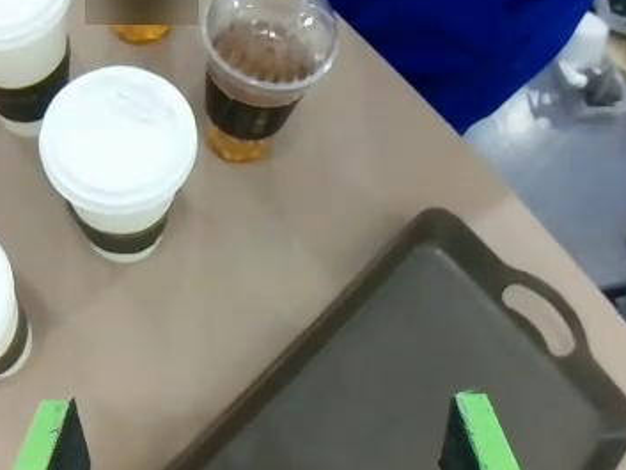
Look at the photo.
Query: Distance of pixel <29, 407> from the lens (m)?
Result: roughly 0.431 m
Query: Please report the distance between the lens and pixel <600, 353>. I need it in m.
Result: roughly 0.568 m
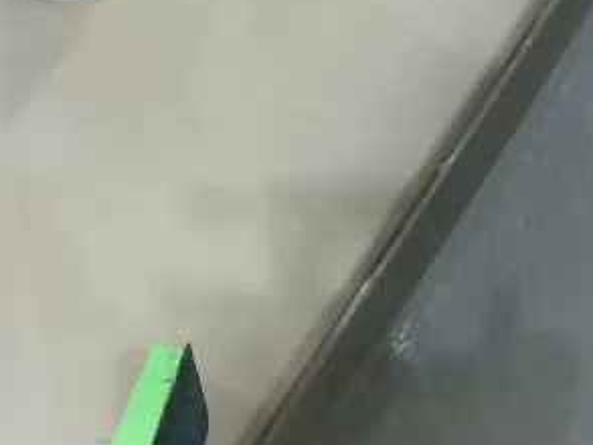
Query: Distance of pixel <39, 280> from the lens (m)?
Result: roughly 0.249 m
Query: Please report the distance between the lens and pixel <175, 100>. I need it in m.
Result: roughly 0.251 m
